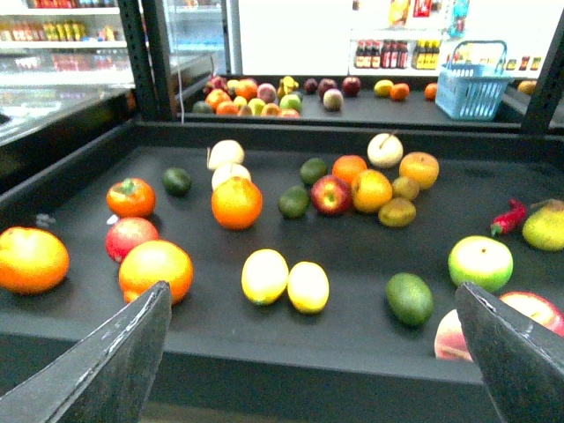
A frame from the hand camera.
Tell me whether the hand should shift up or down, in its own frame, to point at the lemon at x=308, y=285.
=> down
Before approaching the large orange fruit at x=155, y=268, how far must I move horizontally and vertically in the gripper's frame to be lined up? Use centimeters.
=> 17.5 cm left, 22.0 cm down
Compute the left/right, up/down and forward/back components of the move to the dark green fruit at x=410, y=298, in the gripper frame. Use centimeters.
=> 15.9 cm right, 25.4 cm down, 26.8 cm forward
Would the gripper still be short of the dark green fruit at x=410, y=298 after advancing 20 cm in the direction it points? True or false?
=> true
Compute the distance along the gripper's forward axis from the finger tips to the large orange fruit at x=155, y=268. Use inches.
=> 11.3 in
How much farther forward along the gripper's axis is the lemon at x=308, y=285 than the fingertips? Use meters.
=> 0.290 m
